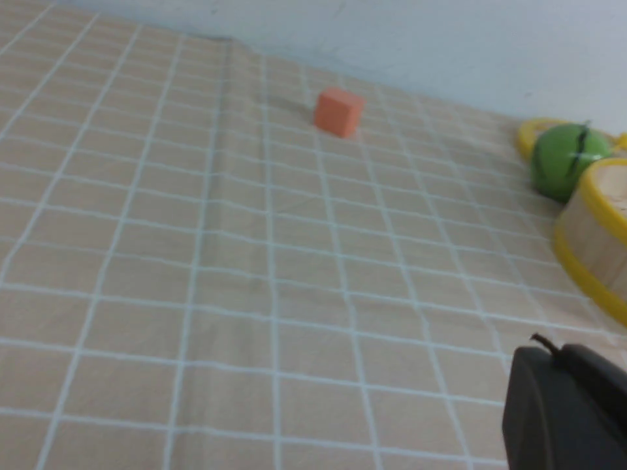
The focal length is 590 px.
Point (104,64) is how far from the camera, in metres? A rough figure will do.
0.57m
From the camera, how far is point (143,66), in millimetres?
596mm
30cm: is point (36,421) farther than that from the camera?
No
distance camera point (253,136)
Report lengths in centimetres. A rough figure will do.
53cm
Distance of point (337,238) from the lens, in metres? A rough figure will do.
0.43m
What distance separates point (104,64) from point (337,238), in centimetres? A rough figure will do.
31cm
